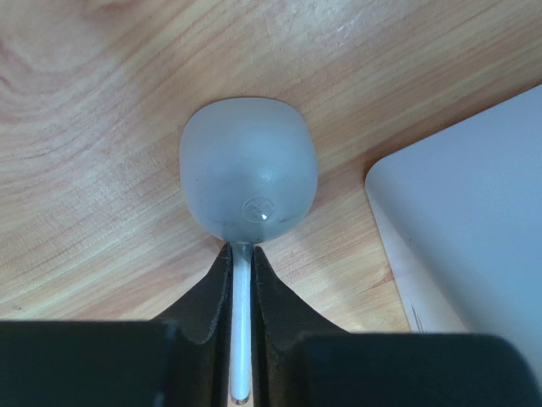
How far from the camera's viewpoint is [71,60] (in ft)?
0.328

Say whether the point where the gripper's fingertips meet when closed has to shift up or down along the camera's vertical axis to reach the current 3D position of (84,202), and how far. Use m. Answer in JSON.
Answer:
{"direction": "up", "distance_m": 0.021}

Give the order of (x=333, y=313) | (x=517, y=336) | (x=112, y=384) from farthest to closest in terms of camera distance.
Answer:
(x=333, y=313) → (x=517, y=336) → (x=112, y=384)

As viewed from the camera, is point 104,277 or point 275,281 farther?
point 104,277

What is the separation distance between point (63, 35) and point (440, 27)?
0.363ft

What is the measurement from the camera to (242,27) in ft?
0.343

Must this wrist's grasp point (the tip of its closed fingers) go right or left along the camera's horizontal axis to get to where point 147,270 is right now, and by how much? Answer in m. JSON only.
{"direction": "left", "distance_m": 0.040}

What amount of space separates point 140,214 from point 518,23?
14.0 cm

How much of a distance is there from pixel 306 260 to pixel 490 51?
3.96 inches

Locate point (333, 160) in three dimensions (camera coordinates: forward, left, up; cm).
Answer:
(13.6, -2.3, 1.6)

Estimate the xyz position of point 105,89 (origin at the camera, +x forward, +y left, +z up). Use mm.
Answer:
(106, 49, 34)

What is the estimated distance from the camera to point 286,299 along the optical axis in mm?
91

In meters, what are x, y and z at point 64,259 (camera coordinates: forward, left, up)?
(0.137, 0.081, -0.022)

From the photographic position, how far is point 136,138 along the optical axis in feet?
0.382

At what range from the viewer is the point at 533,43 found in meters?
0.126

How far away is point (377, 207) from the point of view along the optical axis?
137 mm

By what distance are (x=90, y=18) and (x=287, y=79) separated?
0.059m

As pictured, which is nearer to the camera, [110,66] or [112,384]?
[112,384]

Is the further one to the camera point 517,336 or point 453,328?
point 453,328

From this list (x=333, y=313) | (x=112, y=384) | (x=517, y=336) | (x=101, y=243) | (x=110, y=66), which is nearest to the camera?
(x=112, y=384)

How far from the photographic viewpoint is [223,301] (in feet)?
0.290

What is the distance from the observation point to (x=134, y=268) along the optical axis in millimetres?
147

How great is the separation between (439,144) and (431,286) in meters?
0.050

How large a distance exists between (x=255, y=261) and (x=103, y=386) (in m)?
0.094

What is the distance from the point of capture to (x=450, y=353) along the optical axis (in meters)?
0.033

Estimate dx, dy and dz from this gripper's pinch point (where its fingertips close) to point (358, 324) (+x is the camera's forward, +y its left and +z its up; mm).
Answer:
(48, -57, -44)

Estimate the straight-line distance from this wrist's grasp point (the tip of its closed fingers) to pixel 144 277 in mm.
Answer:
43
